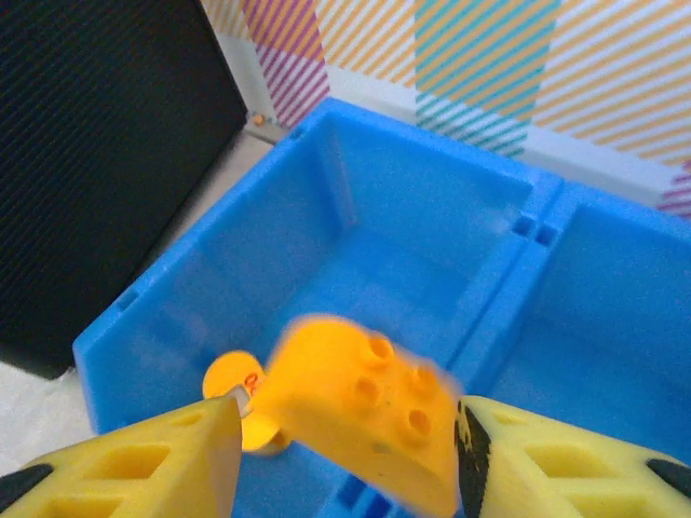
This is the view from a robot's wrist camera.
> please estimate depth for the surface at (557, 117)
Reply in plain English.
The surface at (557, 117) appears at a camera distance of 10.2 in.
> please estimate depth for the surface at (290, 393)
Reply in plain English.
The surface at (290, 393) appears at a camera distance of 3.8 in.
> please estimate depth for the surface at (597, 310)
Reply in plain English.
The surface at (597, 310) appears at a camera distance of 9.4 in.
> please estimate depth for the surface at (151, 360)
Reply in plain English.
The surface at (151, 360) appears at a camera distance of 9.3 in.
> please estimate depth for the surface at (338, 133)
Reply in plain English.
The surface at (338, 133) appears at a camera distance of 10.7 in.
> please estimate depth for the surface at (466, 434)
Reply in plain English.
The surface at (466, 434) appears at a camera distance of 3.3 in.
